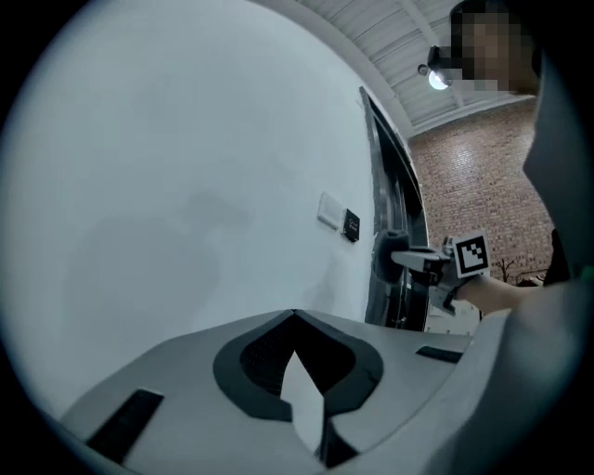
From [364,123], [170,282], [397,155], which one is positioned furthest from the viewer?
[397,155]

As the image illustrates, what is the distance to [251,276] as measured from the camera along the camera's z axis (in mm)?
232

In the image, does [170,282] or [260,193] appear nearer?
[170,282]

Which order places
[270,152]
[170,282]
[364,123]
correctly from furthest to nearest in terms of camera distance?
[364,123], [270,152], [170,282]

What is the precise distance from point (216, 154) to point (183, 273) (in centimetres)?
20.8

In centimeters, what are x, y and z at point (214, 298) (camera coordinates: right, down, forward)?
(-12.9, 10.2, 19.1)

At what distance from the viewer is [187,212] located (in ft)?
0.599

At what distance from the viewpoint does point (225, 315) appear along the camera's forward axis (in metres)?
0.194

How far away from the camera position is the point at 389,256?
0.864 feet

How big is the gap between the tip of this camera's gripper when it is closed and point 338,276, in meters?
0.283

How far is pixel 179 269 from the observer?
0.167 m

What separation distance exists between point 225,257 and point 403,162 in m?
1.929

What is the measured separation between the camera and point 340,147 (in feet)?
1.556

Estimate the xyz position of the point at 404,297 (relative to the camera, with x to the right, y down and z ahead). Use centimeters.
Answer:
(95.1, 56.6, 100.0)

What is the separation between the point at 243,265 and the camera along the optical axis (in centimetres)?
22.7

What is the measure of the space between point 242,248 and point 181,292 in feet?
0.394

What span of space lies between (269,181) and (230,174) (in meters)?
0.080

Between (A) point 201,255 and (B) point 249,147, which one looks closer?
(A) point 201,255

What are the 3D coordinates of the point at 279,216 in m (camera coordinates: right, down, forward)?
(-0.035, -0.035, 0.283)

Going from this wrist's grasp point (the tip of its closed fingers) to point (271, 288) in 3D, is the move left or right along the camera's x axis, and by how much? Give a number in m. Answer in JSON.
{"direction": "left", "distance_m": 0.056}

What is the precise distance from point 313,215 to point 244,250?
7.24 inches

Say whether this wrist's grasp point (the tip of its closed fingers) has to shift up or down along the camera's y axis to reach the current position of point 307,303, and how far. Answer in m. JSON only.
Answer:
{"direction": "down", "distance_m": 0.104}

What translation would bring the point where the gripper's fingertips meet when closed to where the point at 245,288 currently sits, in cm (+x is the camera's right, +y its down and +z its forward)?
(-9.6, 4.0, 11.3)

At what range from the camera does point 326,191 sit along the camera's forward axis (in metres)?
0.383

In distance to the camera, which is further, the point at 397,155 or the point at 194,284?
the point at 397,155

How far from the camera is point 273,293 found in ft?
0.823

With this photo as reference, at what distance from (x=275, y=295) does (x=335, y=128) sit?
623 millimetres
